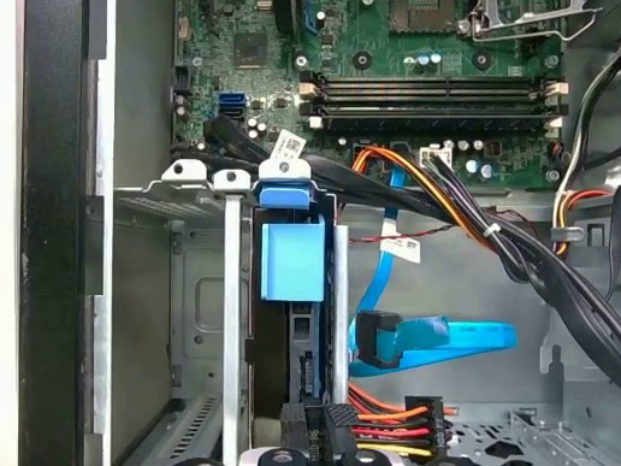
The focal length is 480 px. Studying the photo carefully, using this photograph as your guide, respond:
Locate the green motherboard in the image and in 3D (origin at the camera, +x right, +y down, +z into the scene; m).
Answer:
(384, 21), at (0.047, -0.135, 0.309)

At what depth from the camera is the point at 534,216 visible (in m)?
0.311

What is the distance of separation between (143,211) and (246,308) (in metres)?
0.106

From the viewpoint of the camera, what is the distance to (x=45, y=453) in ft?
0.463

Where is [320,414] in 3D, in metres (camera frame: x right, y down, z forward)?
(0.003, 0.061, 0.159)

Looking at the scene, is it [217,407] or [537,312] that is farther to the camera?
[537,312]

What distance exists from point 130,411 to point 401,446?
12.9 cm

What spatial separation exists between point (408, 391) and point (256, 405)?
18.2 cm

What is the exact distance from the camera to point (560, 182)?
1.008 ft

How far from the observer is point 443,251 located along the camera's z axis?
32.4 cm

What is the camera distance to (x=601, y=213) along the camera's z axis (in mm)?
262

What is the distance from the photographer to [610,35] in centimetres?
30.5

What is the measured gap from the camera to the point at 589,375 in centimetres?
26.0

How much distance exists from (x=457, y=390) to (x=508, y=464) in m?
0.069

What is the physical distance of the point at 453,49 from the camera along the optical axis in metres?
0.309

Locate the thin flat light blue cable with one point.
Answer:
(444, 336)

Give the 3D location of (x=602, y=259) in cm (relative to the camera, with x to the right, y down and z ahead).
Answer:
(14.9, 1.4, 24.9)

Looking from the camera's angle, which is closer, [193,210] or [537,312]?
[193,210]
